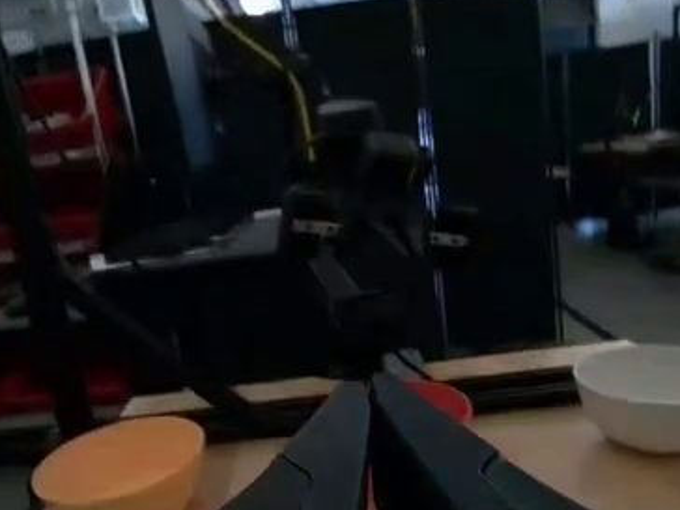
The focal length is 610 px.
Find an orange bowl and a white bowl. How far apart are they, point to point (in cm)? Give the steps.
Orange bowl: pixel (94, 479), depth ≈ 62.5 cm
White bowl: pixel (665, 387), depth ≈ 62.5 cm
Gap in the image plane ≈ 60.1 cm
Depth gap = 62.5 - 62.5 = 0.0 cm
Distance = sqrt(gap in the image plane^2 + depth gap^2) = sqrt(60.1^2 + 0.0^2) = 60.1 cm
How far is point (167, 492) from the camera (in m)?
0.554
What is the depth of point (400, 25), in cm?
229.6
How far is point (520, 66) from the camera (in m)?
2.351
